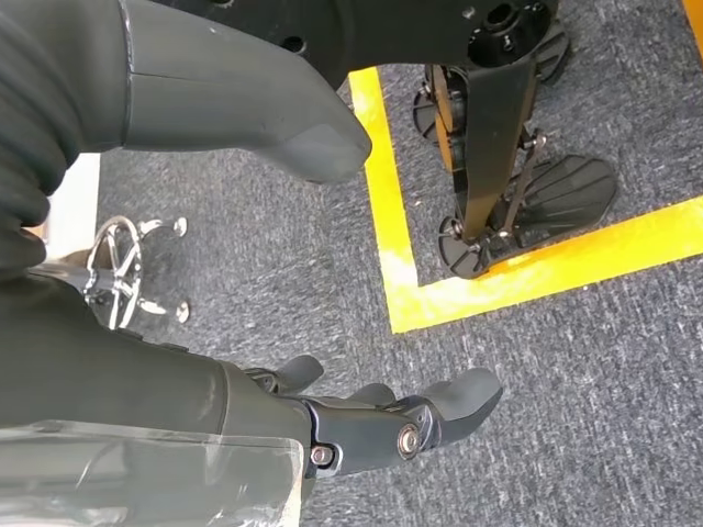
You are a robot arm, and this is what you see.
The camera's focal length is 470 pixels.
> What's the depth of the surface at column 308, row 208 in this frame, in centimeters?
Roughly 90.1 cm.
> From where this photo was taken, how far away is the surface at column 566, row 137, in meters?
Roughly 0.603 m.
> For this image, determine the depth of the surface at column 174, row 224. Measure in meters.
Roughly 1.204 m.
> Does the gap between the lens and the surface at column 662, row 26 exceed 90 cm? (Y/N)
N.
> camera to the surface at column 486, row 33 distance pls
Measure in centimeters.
Roughly 28.2 cm.
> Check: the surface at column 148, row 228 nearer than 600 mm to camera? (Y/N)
N.
